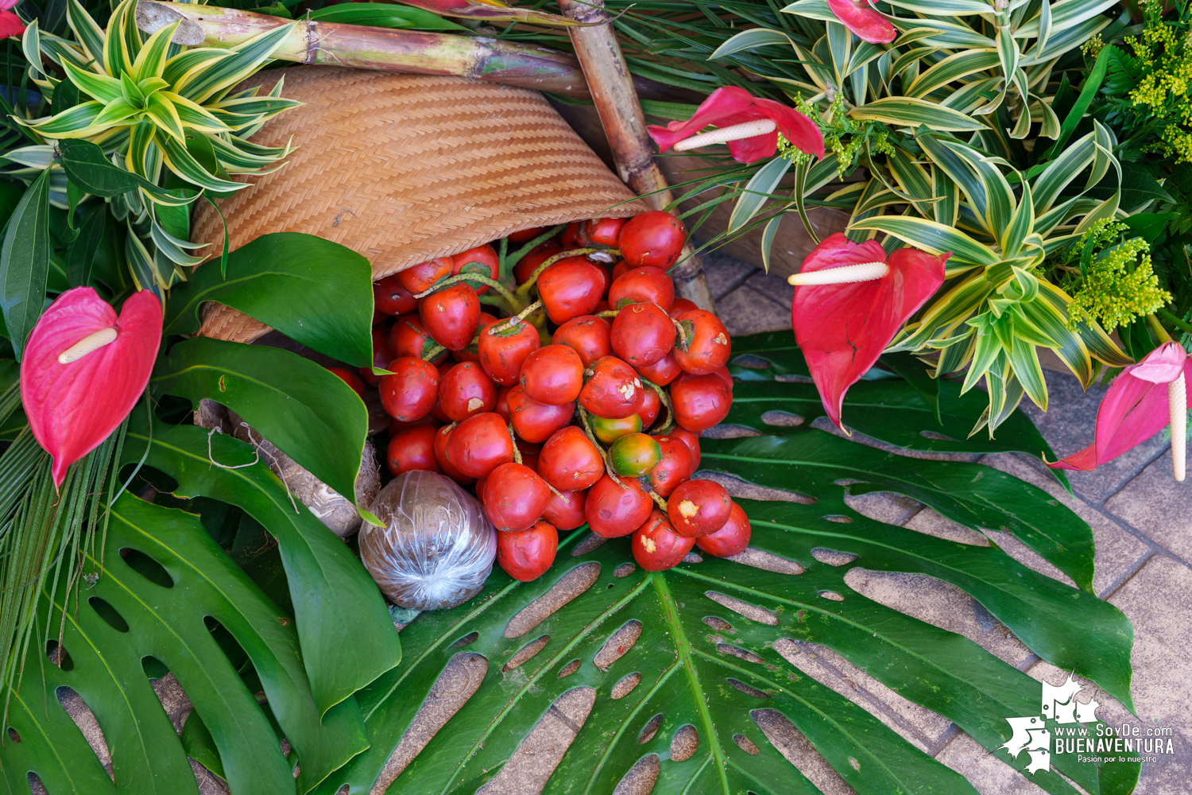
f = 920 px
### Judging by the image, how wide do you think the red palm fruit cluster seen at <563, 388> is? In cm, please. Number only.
26

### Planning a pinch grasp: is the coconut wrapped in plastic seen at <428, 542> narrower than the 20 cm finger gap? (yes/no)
Yes.

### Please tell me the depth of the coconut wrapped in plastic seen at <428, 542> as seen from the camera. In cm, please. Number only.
64

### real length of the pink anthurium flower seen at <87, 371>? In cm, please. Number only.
13

